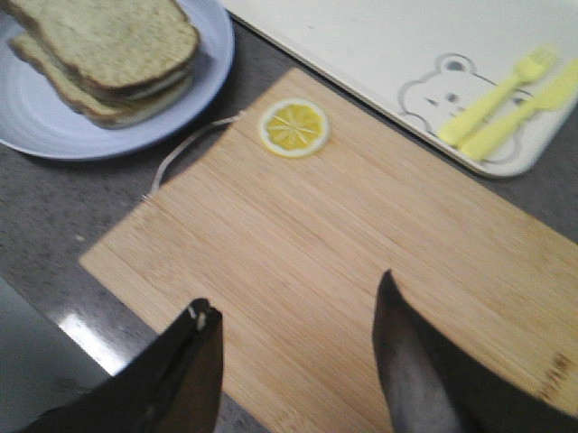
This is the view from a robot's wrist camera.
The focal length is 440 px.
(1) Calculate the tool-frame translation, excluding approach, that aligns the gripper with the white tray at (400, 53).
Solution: right by 104 millimeters / up by 57 millimeters
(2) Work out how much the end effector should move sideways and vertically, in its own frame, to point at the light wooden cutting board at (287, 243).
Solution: left by 3 millimeters / down by 69 millimeters
